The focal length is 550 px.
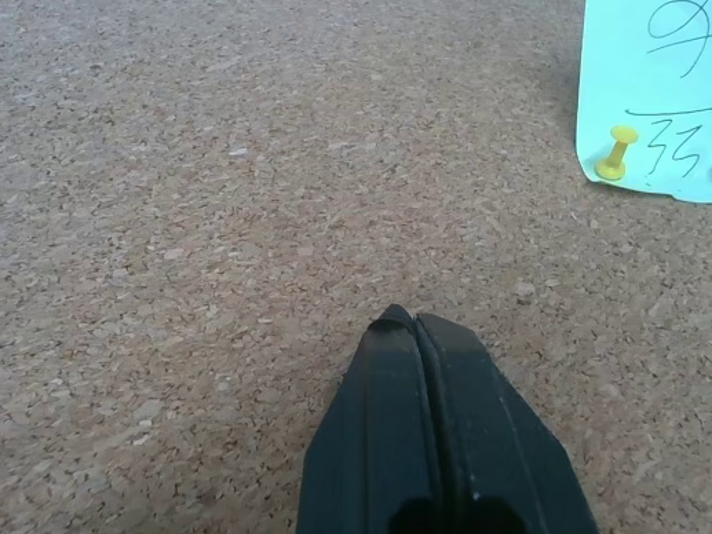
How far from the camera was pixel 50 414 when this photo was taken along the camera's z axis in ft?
0.299

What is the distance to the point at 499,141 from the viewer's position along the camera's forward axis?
15.0 cm

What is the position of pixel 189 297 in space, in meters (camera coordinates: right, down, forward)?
(-0.033, 0.006, 0.108)

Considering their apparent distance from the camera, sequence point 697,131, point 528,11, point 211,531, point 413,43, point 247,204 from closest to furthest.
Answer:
1. point 211,531
2. point 247,204
3. point 697,131
4. point 413,43
5. point 528,11

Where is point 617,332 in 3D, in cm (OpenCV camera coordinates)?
(5.5, 1.4, 11.1)

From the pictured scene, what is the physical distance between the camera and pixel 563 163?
0.480 feet

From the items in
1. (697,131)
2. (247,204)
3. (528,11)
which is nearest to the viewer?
(247,204)

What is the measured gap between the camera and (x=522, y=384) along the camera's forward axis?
0.332 ft

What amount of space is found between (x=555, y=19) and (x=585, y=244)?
11.5 centimetres

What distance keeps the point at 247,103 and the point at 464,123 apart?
0.200 ft

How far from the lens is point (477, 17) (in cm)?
19.6

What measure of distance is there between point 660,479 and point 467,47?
14.4 cm

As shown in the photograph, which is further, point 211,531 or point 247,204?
point 247,204

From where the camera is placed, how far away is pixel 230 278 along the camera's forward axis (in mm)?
112

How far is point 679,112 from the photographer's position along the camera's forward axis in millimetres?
150

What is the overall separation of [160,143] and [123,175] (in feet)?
0.045

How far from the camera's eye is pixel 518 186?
138mm

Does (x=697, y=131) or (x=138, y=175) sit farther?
(x=697, y=131)

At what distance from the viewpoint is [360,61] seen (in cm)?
17.0

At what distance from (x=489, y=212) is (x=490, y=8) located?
0.363ft

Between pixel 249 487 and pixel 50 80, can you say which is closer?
pixel 249 487

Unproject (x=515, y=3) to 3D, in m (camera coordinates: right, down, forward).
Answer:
(0.061, -0.101, 0.207)

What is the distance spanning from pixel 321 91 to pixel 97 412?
0.106 metres
